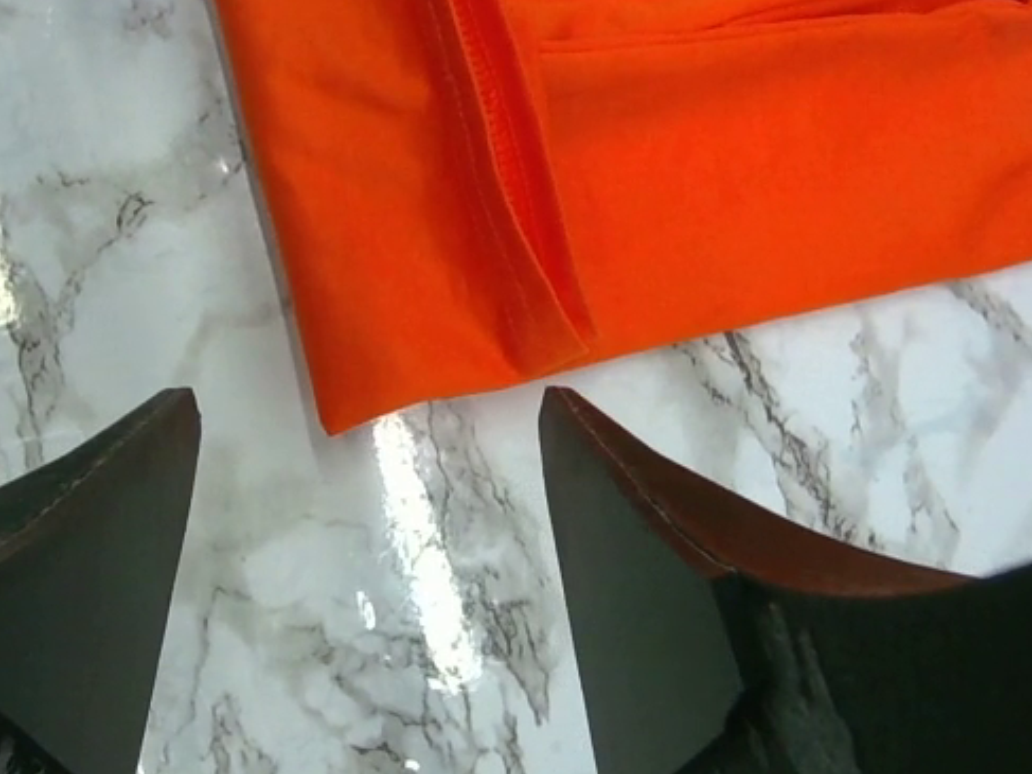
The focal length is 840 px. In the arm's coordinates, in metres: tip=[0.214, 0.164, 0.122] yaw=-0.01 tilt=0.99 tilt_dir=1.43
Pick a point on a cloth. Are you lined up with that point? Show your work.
Cloth: at (641, 66)
Going straight down, the gripper lands at: (316, 402)
Gap right in the image ≈ 0.104 m
Gap up in the image ≈ 0.107 m
Image right, in the arm's axes = (cos(yaw), sin(yaw)) = (cos(-0.01), sin(-0.01)) = (1.000, -0.010)
Image up, in the arm's axes = (-sin(yaw), cos(yaw)) = (0.010, 1.000)
Move = gap right × image right + gap up × image up = 0.104 × (1.000, -0.010) + 0.107 × (0.010, 1.000) = (0.105, 0.106) m
New position = tip + move = (0.214, 0.164) + (0.105, 0.106) = (0.319, 0.270) m
Length of the move = √(0.105² + 0.106²) = 0.149 m
Lined up (within 0.02 m)? 0.149 ≥ 0.02, so no
